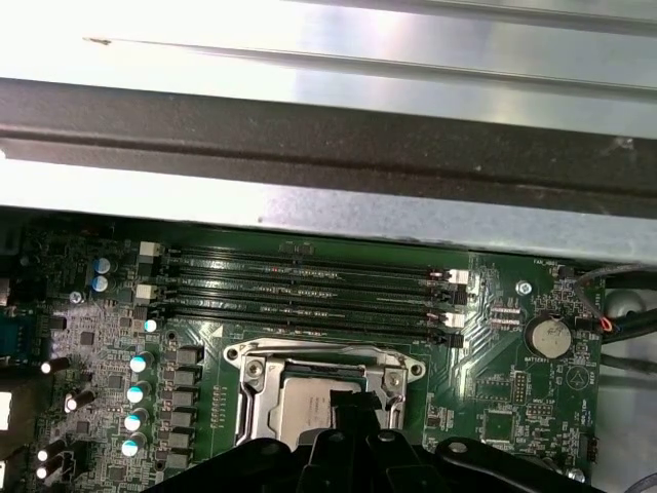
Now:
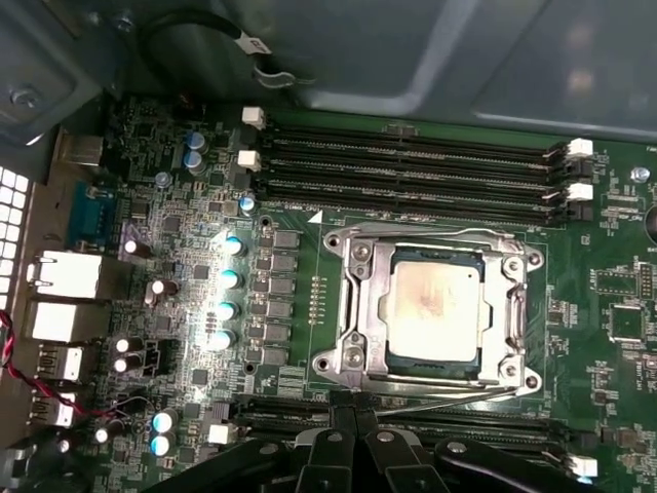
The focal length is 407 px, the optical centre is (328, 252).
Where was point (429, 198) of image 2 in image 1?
[321, 314]
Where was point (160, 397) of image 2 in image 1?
[82, 491]
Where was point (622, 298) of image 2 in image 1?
[496, 404]
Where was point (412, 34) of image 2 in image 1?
hidden
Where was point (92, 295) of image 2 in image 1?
[6, 427]
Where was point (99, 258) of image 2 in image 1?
[9, 394]
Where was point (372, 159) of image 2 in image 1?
[267, 279]
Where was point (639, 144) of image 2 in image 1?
[527, 256]
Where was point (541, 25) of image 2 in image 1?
hidden
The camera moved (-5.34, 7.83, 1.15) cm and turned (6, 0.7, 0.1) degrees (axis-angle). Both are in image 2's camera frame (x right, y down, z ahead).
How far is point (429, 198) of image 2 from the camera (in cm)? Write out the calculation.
In image 1: (321, 314)
Lens distortion: small
Corrected for the turn = (321, 314) rotated by (-6, -0.7, -0.1) degrees = (316, 359)
Parallax in y = 359 - 198 = 161 px
Pixels from centre = 359 - 252 = 107 px
Depth = (focal length * move down - pixels from centre * move ahead) / parallax = (407 * 7.83 - 107 * 1.15) / 161 = (3186.81 - 123.05) / 161 = 3063.76 / 161 = 19.0 cm
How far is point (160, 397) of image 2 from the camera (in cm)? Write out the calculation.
In image 1: (82, 491)
Lens distortion: small
Corrected for the turn = (82, 491) rotated by (-6, -0.7, -0.1) degrees = (58, 555)
Parallax in y = 555 - 397 = 158 px
Pixels from centre = 555 - 252 = 303 px
Depth = (focal length * move down - pixels from centre * move ahead) / parallax = (407 * 7.83 - 303 * 1.15) / 158 = (3186.81 - 348.45) / 158 = 2838.36 / 158 = 18.0 cm
